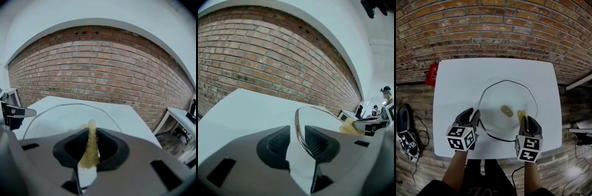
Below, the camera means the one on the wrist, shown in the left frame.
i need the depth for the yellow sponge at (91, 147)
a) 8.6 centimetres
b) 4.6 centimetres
a) 8.6 centimetres
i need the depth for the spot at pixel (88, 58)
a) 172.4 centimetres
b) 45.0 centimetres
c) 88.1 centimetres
b) 45.0 centimetres
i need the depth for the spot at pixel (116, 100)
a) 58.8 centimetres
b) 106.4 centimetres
a) 58.8 centimetres
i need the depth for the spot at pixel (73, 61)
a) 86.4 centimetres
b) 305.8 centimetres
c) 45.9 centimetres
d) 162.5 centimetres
c) 45.9 centimetres
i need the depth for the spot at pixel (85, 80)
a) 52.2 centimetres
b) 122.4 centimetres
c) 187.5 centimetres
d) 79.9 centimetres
a) 52.2 centimetres
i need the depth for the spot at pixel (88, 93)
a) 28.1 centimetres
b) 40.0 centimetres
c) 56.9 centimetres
c) 56.9 centimetres
